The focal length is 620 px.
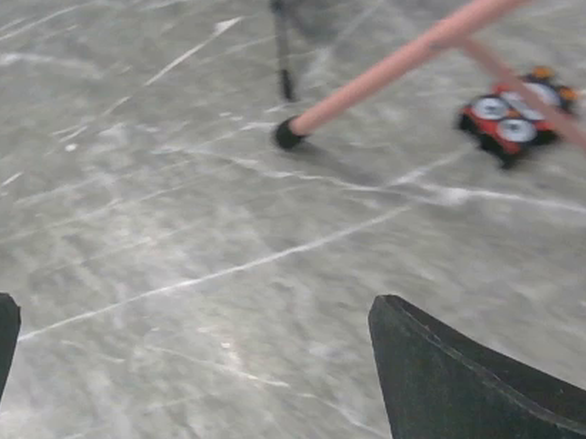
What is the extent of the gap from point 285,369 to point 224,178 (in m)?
0.14

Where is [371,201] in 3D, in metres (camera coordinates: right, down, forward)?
(0.051, -0.012, 0.430)

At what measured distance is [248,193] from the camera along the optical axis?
17.24 inches

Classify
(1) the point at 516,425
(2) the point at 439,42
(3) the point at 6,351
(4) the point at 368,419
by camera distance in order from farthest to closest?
(4) the point at 368,419, (2) the point at 439,42, (3) the point at 6,351, (1) the point at 516,425

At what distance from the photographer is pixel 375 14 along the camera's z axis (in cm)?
50.7

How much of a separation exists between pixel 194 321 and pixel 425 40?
0.21m

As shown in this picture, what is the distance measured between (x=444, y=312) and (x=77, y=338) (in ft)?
0.77

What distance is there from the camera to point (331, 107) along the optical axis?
395mm

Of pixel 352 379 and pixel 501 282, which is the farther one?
pixel 501 282

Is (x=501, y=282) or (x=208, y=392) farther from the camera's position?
(x=501, y=282)

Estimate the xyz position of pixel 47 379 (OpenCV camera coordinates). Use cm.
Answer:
(-15.8, 10.4, 38.0)

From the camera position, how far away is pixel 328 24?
0.51 m

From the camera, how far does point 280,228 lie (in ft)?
1.39

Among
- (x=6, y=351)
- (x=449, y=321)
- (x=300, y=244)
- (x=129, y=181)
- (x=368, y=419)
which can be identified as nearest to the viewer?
(x=6, y=351)

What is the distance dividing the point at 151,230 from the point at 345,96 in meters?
0.16

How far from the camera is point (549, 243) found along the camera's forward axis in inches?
16.16

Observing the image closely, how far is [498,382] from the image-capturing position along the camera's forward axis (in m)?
0.09

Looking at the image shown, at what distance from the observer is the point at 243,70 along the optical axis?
0.49 meters

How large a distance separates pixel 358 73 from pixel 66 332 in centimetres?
28.6

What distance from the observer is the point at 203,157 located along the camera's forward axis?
0.45m

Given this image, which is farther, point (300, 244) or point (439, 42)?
point (300, 244)

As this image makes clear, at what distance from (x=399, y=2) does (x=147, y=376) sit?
0.35 meters

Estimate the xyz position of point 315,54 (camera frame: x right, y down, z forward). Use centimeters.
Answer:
(1.6, -12.9, 49.2)
